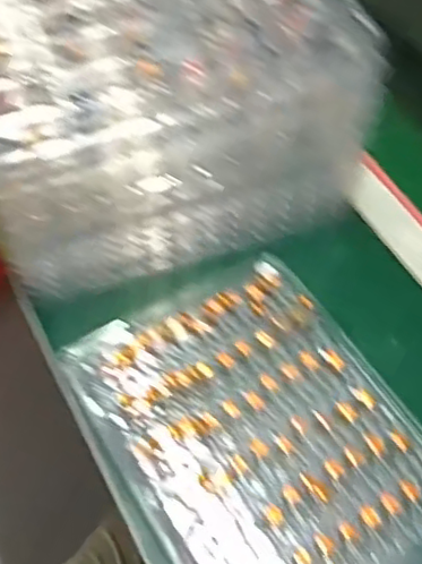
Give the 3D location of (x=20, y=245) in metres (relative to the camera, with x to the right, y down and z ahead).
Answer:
(-0.141, -0.027, 0.532)

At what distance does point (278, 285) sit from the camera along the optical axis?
1.912ft

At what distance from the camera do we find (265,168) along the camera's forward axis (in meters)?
0.568

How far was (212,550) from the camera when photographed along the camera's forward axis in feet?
1.506

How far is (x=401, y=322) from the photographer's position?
0.592 metres

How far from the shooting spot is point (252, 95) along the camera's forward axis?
51.4 centimetres

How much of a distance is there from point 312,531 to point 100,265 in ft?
0.869

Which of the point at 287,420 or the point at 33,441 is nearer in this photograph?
the point at 287,420

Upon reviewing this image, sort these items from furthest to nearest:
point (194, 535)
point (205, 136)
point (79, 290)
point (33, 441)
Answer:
point (33, 441) > point (79, 290) > point (205, 136) > point (194, 535)

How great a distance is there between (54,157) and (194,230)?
0.140m

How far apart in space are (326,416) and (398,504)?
7.9cm

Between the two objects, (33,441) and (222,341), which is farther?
(33,441)

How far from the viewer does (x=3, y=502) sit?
1302 millimetres

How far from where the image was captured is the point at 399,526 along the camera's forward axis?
1.501ft

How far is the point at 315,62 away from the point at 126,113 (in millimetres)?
145

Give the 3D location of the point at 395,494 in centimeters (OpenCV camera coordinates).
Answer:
(12.5, 14.3, 47.1)

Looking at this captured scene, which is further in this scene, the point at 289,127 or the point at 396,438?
the point at 289,127

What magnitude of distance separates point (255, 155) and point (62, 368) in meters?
0.219

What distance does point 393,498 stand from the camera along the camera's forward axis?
0.469 m

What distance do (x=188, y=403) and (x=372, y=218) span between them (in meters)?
0.232

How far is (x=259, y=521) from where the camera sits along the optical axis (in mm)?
469

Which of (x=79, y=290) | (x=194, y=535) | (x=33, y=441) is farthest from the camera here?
(x=33, y=441)

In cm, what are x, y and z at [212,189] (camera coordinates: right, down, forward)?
(0.1, -7.2, 56.6)
